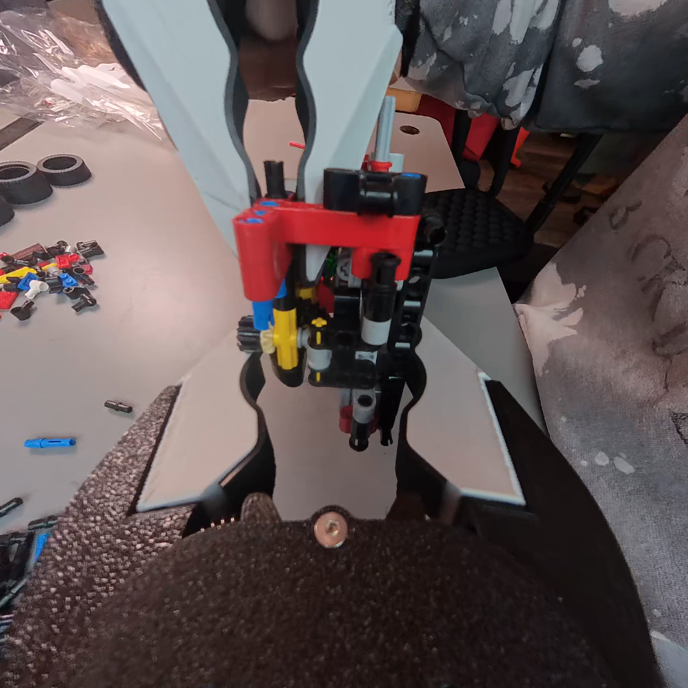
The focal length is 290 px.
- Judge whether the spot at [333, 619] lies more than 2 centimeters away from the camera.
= yes
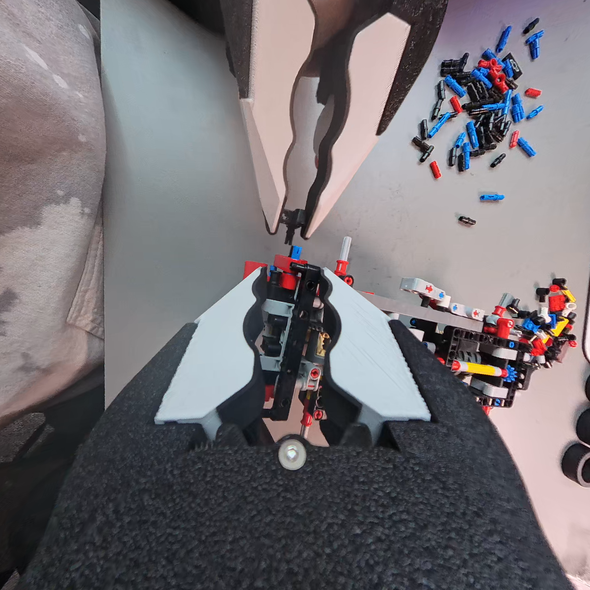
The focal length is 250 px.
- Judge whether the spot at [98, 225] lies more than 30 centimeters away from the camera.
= no
